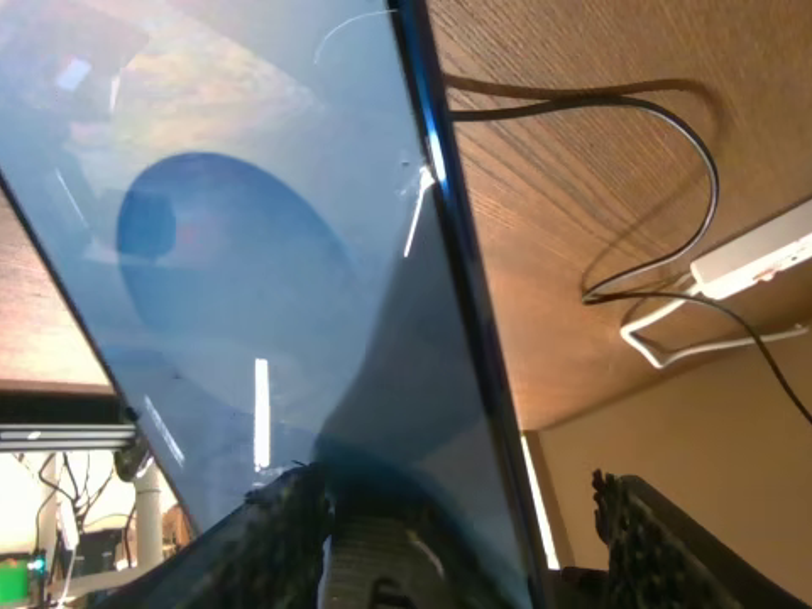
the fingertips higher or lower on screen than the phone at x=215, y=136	lower
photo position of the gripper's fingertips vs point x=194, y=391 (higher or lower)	lower
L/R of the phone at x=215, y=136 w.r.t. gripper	left
